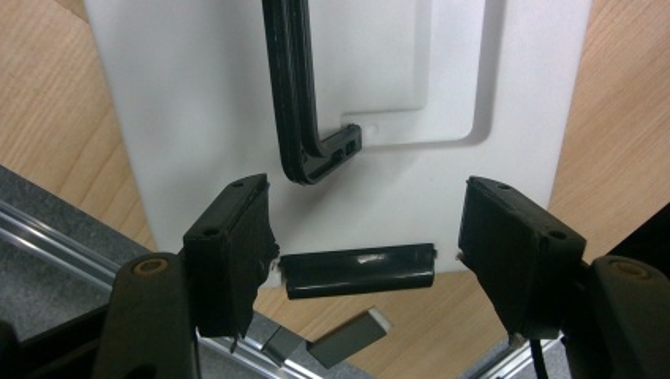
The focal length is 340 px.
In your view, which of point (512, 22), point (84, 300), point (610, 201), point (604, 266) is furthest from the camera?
point (84, 300)

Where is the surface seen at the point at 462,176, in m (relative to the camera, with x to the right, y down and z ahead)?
(0.052, -0.006, 0.140)

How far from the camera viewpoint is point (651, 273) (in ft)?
0.22

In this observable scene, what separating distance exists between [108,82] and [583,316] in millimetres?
153

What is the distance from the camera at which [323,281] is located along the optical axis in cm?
14.9

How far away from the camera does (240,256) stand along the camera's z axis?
0.08 metres

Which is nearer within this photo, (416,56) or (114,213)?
(416,56)

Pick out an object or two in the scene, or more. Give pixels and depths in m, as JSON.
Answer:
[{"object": "black handle", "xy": [296, 103], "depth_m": 0.086}, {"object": "black latch clip", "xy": [361, 270], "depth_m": 0.149}]

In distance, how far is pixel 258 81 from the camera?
123 millimetres

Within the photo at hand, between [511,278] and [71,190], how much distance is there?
0.18 metres

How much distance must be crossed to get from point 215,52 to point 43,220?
886 millimetres

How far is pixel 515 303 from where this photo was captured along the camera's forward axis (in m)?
0.08

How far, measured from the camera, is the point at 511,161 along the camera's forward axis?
13.8 centimetres

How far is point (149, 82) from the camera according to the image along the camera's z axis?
0.395 ft

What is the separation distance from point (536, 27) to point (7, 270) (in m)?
1.10

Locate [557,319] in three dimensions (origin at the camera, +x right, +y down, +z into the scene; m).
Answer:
(0.049, 0.029, 0.075)

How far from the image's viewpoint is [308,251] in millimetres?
149

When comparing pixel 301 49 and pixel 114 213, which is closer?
pixel 301 49
